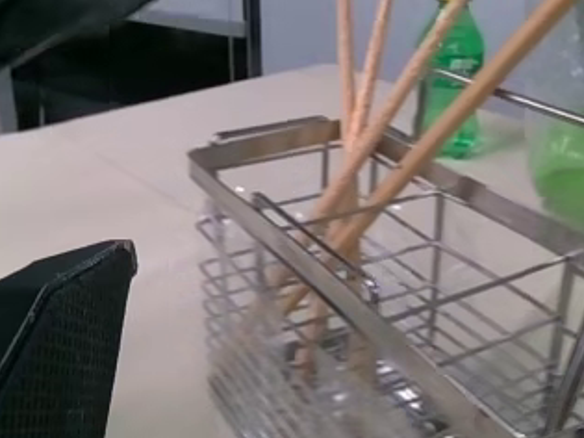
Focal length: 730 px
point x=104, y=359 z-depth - 8.9 centimetres
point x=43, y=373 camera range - 7.0 centimetres
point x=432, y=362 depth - 17.8 centimetres
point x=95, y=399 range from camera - 8.5 centimetres
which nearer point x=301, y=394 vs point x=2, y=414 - point x=2, y=414
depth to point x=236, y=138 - 30.4 centimetres
